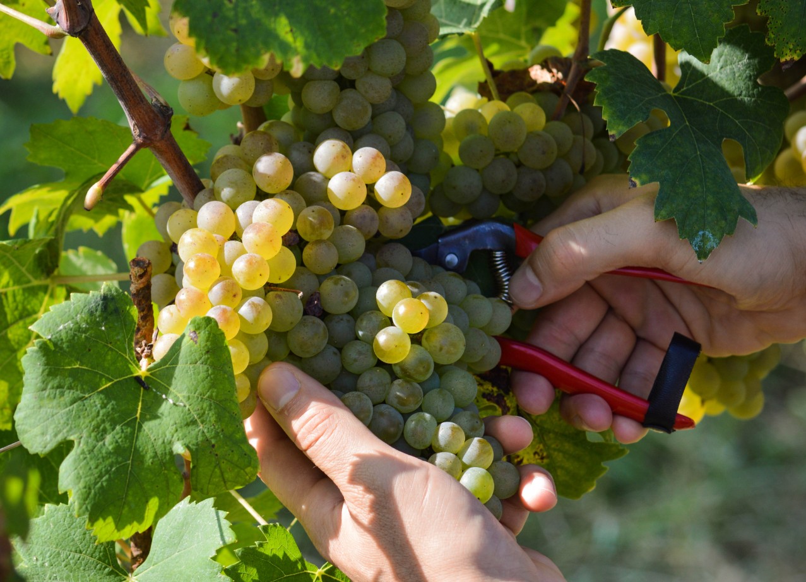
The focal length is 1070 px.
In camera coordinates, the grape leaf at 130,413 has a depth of 39 cm.
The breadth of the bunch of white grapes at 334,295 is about 11 cm.
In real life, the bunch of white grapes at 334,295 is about 17 cm long.
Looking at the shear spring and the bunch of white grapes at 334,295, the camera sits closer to the bunch of white grapes.
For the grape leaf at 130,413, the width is 9 cm.
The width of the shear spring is 1 cm.
